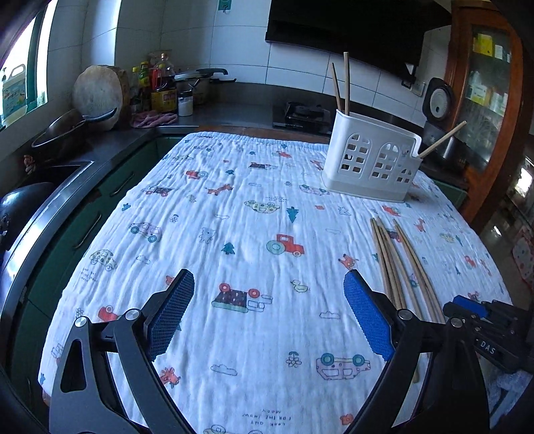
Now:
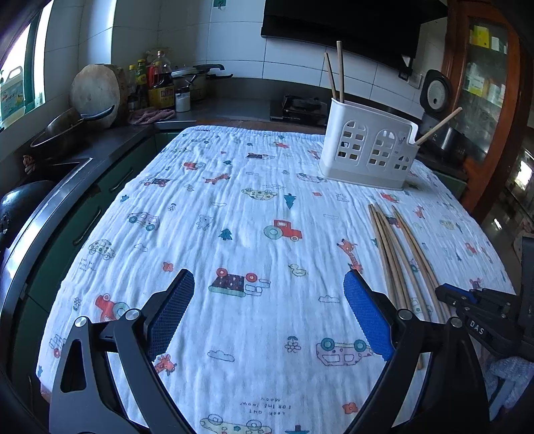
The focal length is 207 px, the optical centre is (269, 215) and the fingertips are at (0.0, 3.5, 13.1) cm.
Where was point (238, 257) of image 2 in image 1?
[241, 272]
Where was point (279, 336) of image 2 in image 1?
[280, 351]
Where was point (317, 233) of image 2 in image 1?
[319, 248]
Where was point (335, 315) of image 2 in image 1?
[335, 331]
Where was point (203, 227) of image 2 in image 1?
[206, 240]
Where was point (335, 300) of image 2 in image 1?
[336, 316]
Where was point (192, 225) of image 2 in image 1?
[194, 238]
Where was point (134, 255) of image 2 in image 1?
[136, 267]
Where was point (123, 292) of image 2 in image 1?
[126, 305]
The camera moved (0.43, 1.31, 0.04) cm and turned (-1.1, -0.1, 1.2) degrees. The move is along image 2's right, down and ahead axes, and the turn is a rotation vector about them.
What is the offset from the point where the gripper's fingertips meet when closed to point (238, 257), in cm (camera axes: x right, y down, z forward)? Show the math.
Match in image 1: (241, 272)
Lens distortion: too large to triangulate
Depth ≈ 21.5 cm
Right of the camera = (x - centre x) * depth / focal length = (238 - 269) * 21.5 / 207 = -3.2 cm
Down from the camera = (y - centre y) * depth / focal length = (257 - 215) * 21.5 / 207 = 4.4 cm
Offset = (right, down, depth) - fingertips = (-3.2, 4.4, 21.5) - (0.0, 3.5, 13.1) = (-3.2, 0.9, 8.4) cm
Would the fingertips close on that exact spot? no
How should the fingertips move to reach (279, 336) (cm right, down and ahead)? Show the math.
Match in image 1: (280, 351)
Lens distortion: too large to triangulate
Depth ≈ 15.5 cm
Right of the camera ≈ 0.8 cm
Down from the camera ≈ 10.3 cm
Offset = (right, down, depth) - fingertips = (0.8, 10.3, 15.5) - (0.0, 3.5, 13.1) = (0.8, 6.8, 2.4) cm
Would the fingertips close on that exact spot? no
